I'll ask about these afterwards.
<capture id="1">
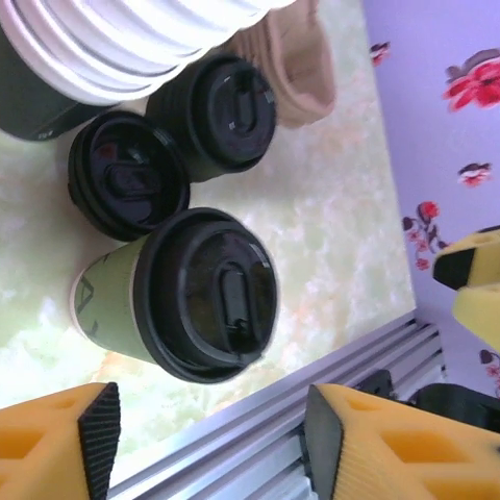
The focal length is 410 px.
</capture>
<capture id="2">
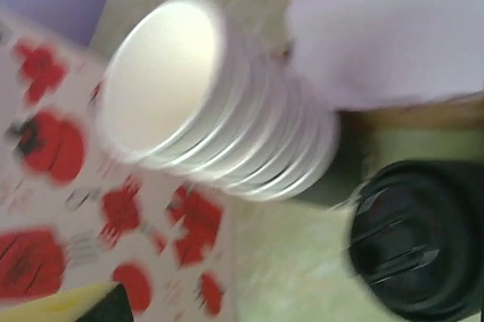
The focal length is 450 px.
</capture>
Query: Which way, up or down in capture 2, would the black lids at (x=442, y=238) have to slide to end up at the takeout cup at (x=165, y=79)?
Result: up
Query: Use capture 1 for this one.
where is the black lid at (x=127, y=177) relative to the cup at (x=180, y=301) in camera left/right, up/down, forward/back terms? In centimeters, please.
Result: left 4.5 cm, up 7.4 cm, forward 11.1 cm
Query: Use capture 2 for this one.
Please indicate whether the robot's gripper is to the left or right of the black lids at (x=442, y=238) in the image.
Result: left
